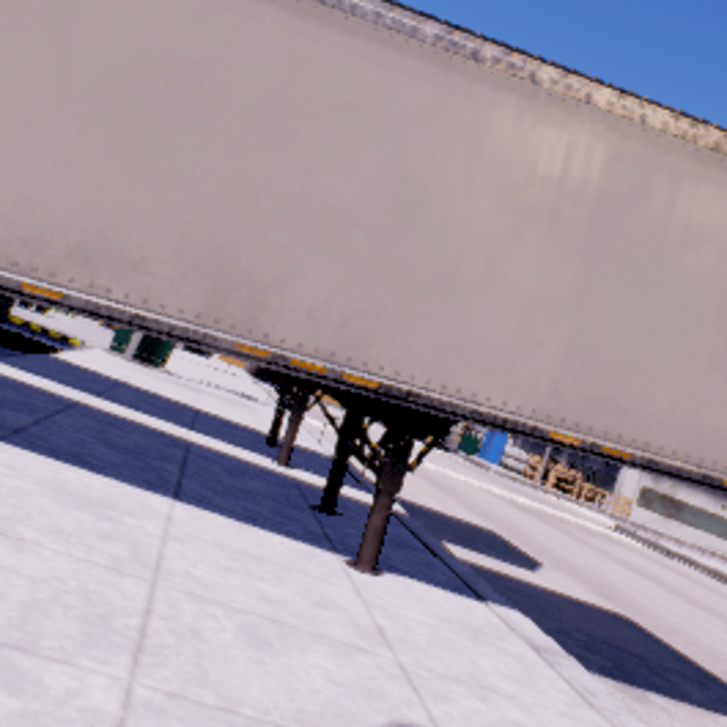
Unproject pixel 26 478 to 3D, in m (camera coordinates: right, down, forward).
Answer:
(-1.95, 0.62, 5.58)

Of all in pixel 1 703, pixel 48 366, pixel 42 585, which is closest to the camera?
pixel 1 703

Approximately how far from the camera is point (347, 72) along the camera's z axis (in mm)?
6273

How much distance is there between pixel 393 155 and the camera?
6.35 metres

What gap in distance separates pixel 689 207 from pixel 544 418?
2088mm

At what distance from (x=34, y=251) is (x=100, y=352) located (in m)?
15.0

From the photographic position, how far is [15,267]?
19.6ft

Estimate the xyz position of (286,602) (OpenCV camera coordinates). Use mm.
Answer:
(-374, 1216, 4971)

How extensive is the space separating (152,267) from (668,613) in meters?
11.0

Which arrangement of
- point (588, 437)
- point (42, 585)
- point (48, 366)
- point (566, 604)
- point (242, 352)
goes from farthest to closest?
1. point (48, 366)
2. point (566, 604)
3. point (588, 437)
4. point (242, 352)
5. point (42, 585)

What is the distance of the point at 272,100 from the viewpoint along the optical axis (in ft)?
20.3

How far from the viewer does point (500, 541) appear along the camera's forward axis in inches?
599

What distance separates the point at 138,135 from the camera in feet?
19.9

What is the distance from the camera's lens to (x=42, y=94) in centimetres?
596

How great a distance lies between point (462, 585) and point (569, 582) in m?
6.04

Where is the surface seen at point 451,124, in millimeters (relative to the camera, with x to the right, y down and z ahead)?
(675, -1825, 6412)

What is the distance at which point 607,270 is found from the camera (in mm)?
6649

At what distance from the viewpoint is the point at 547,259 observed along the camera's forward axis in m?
6.57

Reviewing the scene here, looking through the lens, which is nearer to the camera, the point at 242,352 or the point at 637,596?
the point at 242,352

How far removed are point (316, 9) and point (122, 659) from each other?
4.63 metres

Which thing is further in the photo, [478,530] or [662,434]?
[478,530]

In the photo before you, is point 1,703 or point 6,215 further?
point 6,215

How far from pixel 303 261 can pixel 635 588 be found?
1196 centimetres
